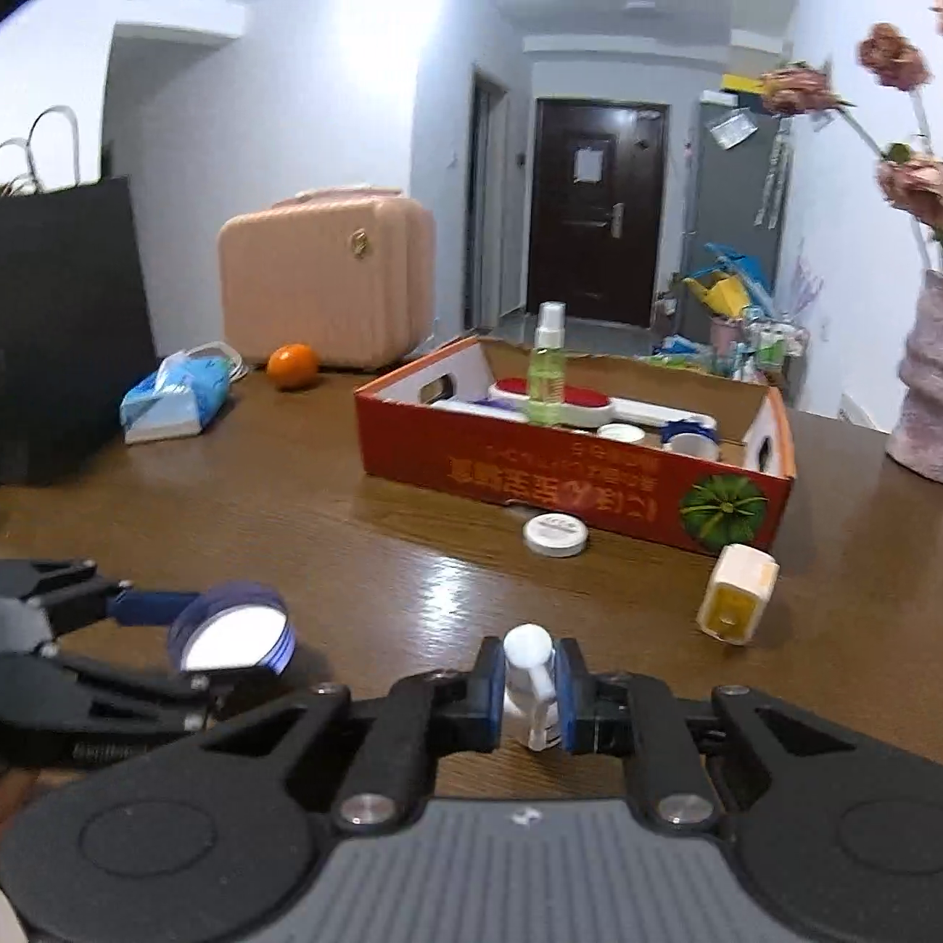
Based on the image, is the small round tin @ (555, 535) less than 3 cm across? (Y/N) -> N
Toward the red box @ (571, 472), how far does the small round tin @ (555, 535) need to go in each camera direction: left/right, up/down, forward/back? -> Right: 1.1 cm, up: 4.1 cm, forward: 0.5 cm
